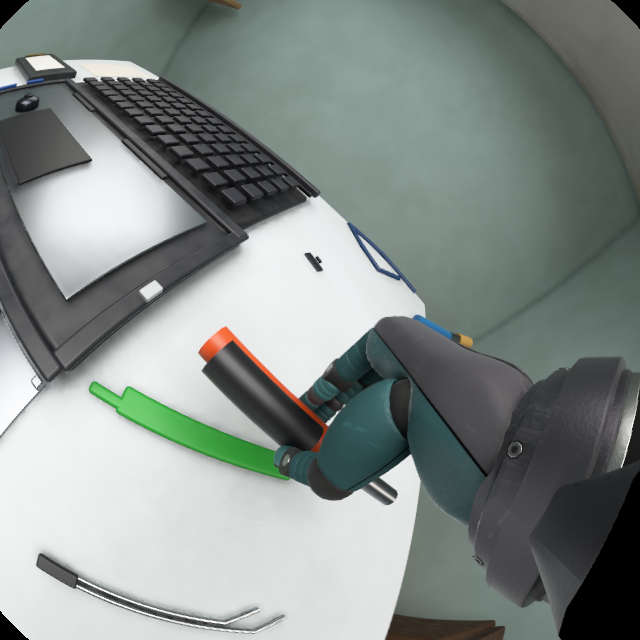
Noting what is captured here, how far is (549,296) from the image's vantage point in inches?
57.64

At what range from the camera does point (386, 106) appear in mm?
1238

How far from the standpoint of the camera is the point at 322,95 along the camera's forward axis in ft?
4.257

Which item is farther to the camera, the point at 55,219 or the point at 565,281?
the point at 565,281

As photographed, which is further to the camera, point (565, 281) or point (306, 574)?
point (565, 281)

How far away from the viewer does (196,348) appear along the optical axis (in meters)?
0.250

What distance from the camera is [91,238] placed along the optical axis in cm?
19.0

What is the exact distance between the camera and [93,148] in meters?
0.229

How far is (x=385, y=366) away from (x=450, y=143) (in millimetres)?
1807

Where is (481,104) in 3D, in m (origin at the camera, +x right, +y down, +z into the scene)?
(1.017, -1.357, 1.013)

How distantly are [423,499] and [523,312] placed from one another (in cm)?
157.3

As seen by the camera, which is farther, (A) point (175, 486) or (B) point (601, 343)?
(B) point (601, 343)

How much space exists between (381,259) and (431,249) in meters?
1.153

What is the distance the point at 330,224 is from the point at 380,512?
636 millimetres

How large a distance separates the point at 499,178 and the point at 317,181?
4.166ft

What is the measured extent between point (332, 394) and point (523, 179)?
1.949 meters

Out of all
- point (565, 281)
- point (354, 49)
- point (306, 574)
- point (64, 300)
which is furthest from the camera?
point (565, 281)

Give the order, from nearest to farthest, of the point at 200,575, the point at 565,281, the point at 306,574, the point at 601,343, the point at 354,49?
the point at 200,575 < the point at 306,574 < the point at 601,343 < the point at 354,49 < the point at 565,281

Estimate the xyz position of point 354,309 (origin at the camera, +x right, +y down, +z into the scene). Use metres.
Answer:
(0.066, -0.020, 0.497)

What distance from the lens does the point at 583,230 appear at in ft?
3.715

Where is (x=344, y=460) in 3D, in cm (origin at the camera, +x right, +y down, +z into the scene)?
(0.8, 4.8, 8.1)

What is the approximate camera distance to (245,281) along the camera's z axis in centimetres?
34.9

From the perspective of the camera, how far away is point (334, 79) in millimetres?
1207
